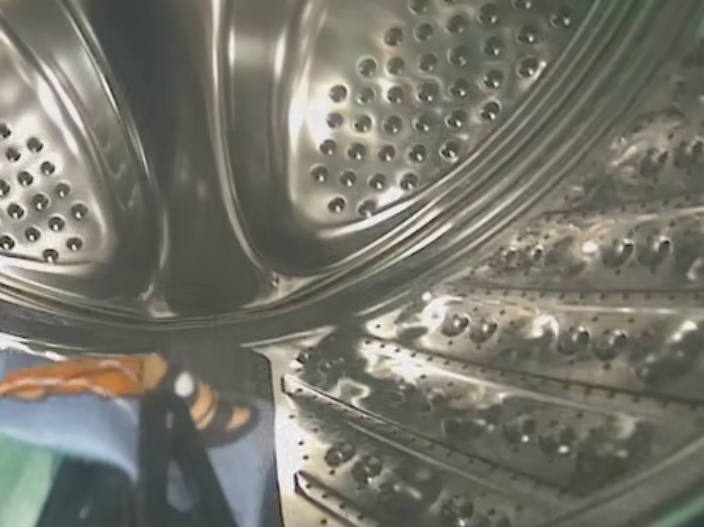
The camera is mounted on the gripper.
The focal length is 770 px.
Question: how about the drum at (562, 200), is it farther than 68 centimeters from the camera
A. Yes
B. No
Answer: B. No

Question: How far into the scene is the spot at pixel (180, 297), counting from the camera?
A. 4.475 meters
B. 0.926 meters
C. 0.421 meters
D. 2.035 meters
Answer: C. 0.421 meters

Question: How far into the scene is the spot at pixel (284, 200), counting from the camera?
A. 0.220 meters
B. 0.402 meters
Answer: B. 0.402 meters

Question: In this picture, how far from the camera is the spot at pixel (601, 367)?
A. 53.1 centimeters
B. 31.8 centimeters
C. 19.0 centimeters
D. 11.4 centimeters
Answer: B. 31.8 centimeters

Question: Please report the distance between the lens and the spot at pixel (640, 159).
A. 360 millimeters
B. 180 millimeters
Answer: A. 360 millimeters

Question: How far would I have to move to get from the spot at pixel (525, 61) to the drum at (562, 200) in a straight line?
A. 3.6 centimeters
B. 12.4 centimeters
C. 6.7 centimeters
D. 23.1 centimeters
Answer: C. 6.7 centimeters

